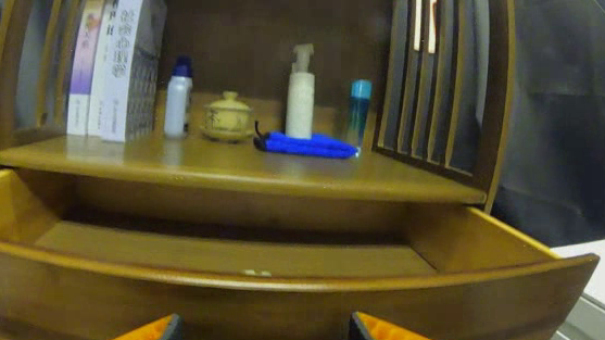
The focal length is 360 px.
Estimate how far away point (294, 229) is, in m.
0.496
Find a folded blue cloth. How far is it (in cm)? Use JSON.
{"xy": [309, 145], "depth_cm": 50.9}
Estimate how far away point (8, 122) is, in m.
0.290
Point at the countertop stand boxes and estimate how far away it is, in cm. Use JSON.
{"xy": [118, 59], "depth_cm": 40.6}
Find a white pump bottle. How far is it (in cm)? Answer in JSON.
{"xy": [301, 91], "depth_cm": 57.1}
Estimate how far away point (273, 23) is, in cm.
61.9
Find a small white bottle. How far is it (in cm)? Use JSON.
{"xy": [178, 100], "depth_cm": 50.6}
